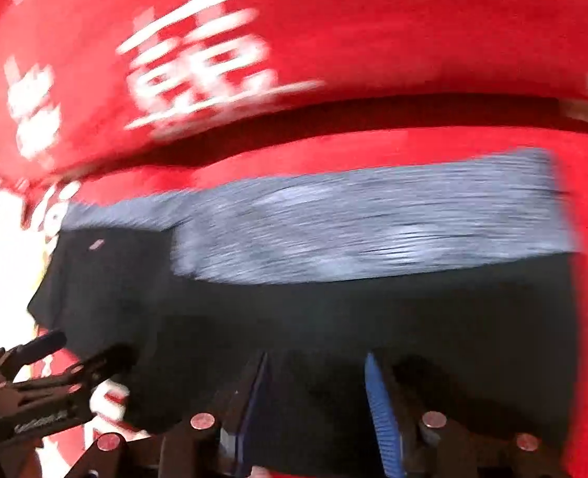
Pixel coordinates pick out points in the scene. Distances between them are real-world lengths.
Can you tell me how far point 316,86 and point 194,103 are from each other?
0.356 ft

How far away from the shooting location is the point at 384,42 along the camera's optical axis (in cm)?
16.2

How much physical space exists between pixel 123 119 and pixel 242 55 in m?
0.169

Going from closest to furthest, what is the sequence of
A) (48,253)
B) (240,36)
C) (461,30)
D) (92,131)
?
(461,30) → (240,36) → (92,131) → (48,253)

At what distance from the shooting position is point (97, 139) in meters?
0.331

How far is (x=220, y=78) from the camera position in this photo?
223 millimetres

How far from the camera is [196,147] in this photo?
12.94 inches

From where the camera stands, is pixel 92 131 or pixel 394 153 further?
pixel 92 131

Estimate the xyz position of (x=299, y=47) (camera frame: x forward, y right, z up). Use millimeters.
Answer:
(185, 1, 126)

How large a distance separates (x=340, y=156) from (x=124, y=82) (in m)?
0.221

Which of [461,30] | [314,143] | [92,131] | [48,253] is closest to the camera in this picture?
[461,30]

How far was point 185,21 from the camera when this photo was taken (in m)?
0.195

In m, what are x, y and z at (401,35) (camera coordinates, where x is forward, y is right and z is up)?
(0.155, 0.059, 0.122)

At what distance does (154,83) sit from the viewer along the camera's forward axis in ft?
0.810

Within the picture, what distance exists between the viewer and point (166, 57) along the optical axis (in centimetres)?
22.4

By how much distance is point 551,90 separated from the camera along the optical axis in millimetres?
140

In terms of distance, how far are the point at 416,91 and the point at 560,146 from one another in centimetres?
10.7

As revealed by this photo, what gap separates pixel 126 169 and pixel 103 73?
0.541 feet

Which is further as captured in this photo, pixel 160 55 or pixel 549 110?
pixel 160 55

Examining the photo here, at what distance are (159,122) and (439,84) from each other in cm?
24.3

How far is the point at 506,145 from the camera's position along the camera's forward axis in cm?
17.5

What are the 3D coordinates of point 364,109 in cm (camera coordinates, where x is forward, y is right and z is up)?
(23.4, 5.3, 10.3)

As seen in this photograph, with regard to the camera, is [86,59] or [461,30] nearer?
[461,30]
